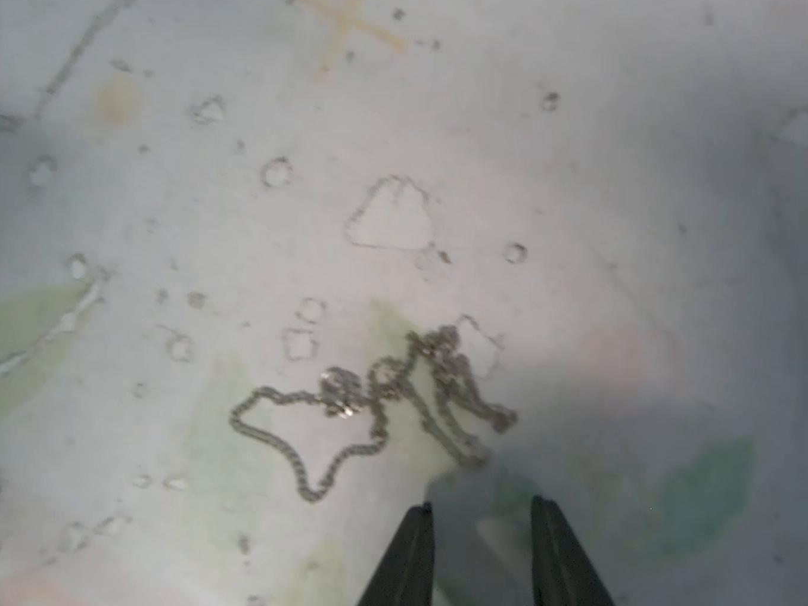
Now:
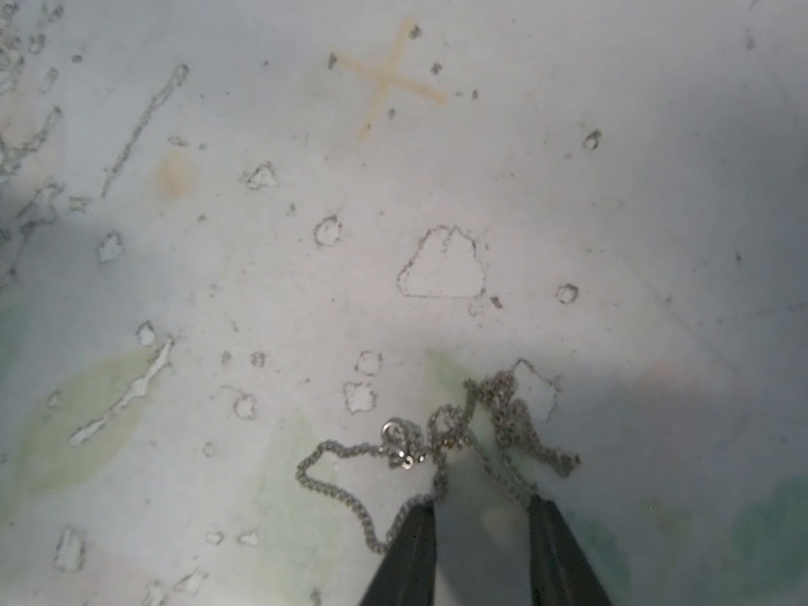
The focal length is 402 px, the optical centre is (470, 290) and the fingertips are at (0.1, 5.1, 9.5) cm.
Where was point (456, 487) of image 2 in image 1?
[392, 439]
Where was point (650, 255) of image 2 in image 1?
[598, 220]
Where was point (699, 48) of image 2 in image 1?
[660, 20]
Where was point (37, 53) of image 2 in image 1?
out of view
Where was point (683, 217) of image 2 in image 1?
[632, 185]
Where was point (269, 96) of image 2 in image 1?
[222, 26]
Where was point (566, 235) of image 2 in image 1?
[518, 194]
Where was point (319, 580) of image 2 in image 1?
[248, 527]
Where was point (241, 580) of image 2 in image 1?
[166, 525]
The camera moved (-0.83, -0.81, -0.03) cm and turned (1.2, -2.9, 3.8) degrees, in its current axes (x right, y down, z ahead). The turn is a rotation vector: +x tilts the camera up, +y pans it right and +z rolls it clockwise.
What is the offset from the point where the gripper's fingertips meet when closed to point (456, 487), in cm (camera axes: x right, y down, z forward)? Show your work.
Match in image 1: (392, 439)
Lens distortion: small
Corrected for the turn = (392, 439) rotated by (-1.2, 2.9, -3.8) degrees = (423, 452)
Parallax in y = 452 - 487 = -35 px
Pixels from centre = 452 - 290 = 162 px
Depth = (focal length × move down - pixels from centre × move ahead) / parallax = (402 × (-0.81) - 162 × (-0.03)) / (-35) = (-325.62 - (-4.86)) / (-35) = -320.76 / (-35) = 9.2 cm
Right of the camera ≈ -0.3 cm
Down from the camera ≈ 4.2 cm
From the fingertips = (right, down, depth) - fingertips = (-0.3, 4.2, 9.2) - (0.1, 5.1, 9.5) = (-0.4, -0.9, -0.3) cm
Between the fingers? yes
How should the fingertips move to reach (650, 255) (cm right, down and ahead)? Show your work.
Match in image 1: (598, 220)
Lens distortion: small, but non-square pixels can throw off triangulation
Depth by eye ≈ 9.7 cm
Right of the camera = (x - centre x) × depth / focal length = (650 - 470) × 9.7 / 402 = 4.3 cm
Down from the camera = (y - centre y) × depth / focal length = (255 - 290) × 9.7 / 402 = -0.8 cm
From the fingertips = (right, down, depth) - fingertips = (4.3, -0.8, 9.7) - (0.1, 5.1, 9.5) = (4.2, -5.9, 0.2) cm
Between the fingers? no
